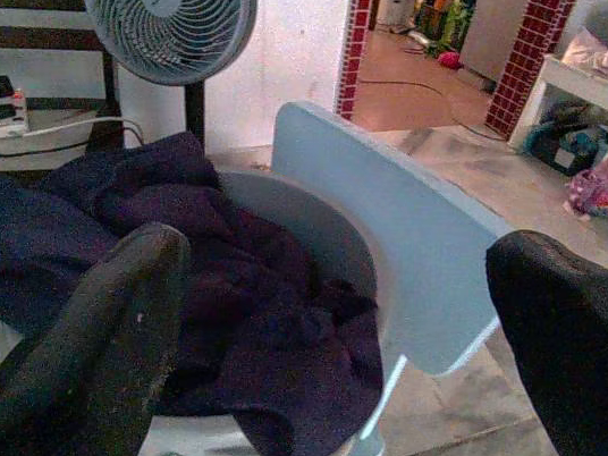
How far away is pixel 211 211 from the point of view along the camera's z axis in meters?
0.48

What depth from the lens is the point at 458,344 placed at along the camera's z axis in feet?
1.53

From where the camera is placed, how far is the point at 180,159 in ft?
1.67

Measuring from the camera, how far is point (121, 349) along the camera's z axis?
0.07 meters

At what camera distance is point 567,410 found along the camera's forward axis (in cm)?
7.5

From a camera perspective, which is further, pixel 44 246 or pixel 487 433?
pixel 487 433

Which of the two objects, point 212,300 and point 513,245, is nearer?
point 513,245

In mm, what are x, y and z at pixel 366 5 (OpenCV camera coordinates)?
(210, -742, 1497)

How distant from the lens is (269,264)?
0.48m

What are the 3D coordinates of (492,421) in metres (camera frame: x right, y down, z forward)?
(0.419, 0.429, 1.012)

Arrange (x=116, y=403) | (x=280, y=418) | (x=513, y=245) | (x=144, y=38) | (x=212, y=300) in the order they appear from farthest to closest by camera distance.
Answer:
(x=144, y=38) → (x=212, y=300) → (x=280, y=418) → (x=513, y=245) → (x=116, y=403)

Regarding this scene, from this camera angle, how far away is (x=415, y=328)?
1.669 ft

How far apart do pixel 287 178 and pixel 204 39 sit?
33.6 cm

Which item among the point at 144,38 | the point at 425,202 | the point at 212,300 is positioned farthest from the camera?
the point at 144,38

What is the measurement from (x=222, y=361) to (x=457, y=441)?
802 mm

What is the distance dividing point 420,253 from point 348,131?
0.556 ft

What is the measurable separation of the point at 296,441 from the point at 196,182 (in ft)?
1.05

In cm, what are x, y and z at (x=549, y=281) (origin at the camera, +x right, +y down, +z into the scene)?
(4.3, 0.9, 7.8)

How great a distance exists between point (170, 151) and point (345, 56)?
122.6cm

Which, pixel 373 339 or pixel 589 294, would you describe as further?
pixel 373 339

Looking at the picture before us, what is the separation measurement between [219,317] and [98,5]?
0.61 metres

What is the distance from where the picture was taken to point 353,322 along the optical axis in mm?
348

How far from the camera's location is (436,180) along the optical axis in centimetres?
47.2
